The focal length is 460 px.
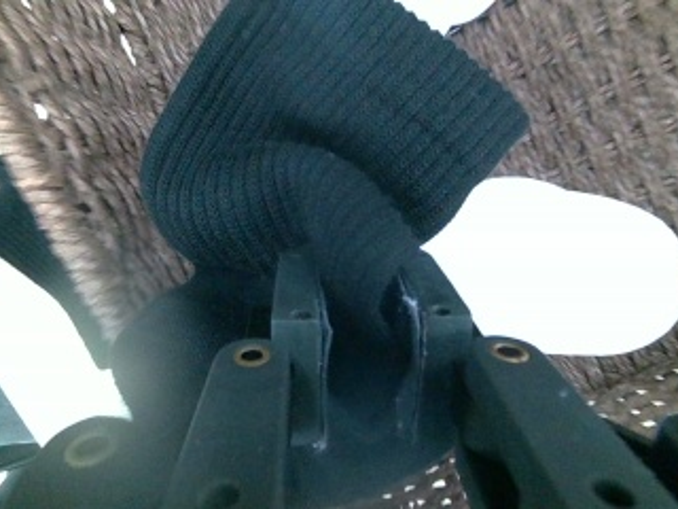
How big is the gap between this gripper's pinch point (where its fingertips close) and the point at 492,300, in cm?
13.6

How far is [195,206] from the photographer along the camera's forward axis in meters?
0.099

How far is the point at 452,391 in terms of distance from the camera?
8.0cm

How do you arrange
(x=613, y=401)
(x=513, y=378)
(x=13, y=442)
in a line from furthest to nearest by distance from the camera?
(x=13, y=442) → (x=613, y=401) → (x=513, y=378)

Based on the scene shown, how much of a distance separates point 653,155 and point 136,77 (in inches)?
9.23

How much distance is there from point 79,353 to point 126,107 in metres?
0.154

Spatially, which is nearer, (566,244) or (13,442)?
(566,244)

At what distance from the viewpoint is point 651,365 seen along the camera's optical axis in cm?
23.6

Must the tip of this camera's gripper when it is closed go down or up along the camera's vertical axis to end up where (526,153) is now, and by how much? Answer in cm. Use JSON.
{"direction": "up", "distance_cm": 5.3}

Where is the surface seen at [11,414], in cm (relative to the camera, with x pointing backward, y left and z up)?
(-36.7, 27.4, -13.4)

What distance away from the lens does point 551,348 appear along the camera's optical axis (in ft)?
0.758

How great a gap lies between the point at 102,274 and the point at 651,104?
230 mm

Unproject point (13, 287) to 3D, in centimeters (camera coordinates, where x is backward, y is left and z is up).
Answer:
(-24.6, 18.3, -1.8)

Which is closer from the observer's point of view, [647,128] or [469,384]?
[469,384]

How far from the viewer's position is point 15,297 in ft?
0.812

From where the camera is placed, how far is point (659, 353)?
9.24 inches

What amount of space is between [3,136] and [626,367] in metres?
0.272

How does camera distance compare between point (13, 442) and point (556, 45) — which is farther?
point (13, 442)

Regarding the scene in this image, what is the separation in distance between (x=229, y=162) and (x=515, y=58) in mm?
164

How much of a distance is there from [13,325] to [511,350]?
0.914 feet

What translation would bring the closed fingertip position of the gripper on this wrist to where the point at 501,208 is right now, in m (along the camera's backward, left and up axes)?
(-0.107, -0.074, 0.028)

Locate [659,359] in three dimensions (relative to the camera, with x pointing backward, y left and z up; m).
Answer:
(-0.235, -0.157, -0.052)

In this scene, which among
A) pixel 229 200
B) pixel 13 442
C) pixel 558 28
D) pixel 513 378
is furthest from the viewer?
pixel 13 442

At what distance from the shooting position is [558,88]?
209 millimetres

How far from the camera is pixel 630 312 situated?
0.732ft

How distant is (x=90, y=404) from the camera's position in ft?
0.864

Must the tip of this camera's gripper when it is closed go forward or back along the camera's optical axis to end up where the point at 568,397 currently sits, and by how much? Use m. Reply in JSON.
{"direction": "back", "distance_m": 0.050}
